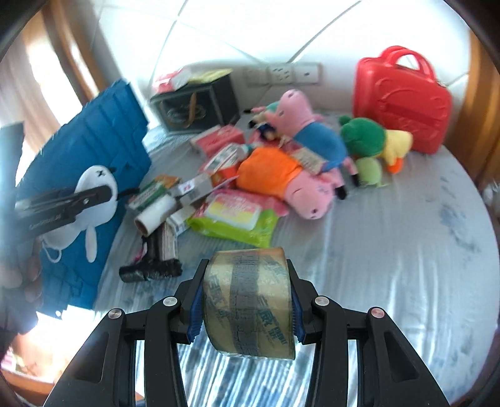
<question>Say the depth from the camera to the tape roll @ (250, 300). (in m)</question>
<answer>0.09 meters</answer>
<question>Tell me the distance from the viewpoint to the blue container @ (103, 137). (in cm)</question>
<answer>32 centimeters</answer>
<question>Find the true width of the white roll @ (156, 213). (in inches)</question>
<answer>2 inches</answer>
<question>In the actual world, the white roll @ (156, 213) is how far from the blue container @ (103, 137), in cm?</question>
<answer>22 centimeters</answer>
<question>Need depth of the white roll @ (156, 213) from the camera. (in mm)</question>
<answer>353 millimeters</answer>
